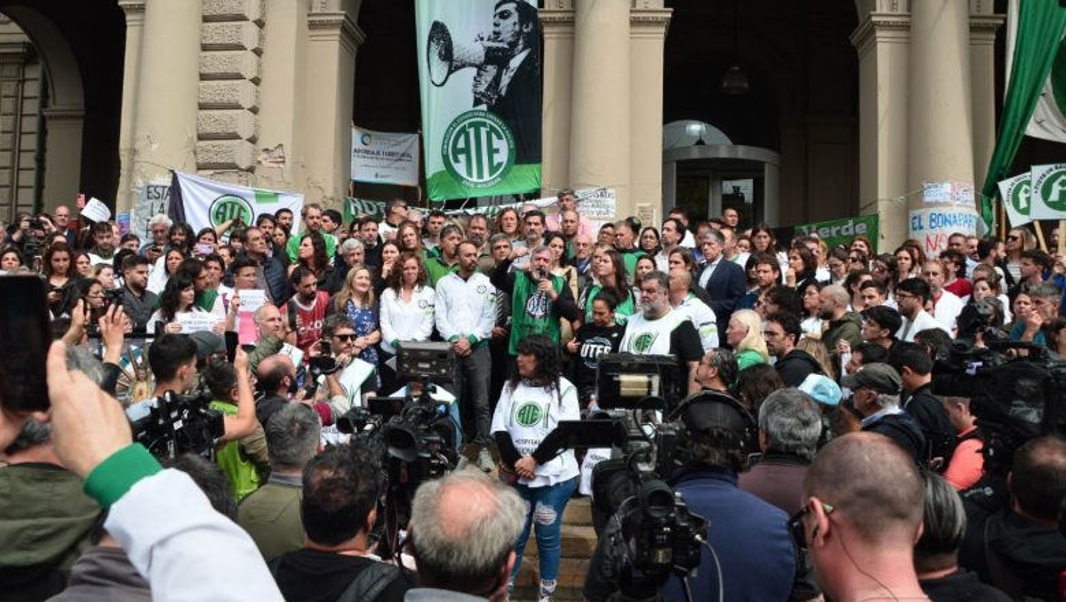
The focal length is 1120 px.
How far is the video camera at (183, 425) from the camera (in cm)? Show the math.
Opposite edges: (131, 426), (224, 426)
Real size ≈ 36.5 cm
Size in the image = 224 - 131 = 93 px
Distance from the camera = focal length × real size / size in the image = 1120 × 36.5 / 93 = 439.6 cm
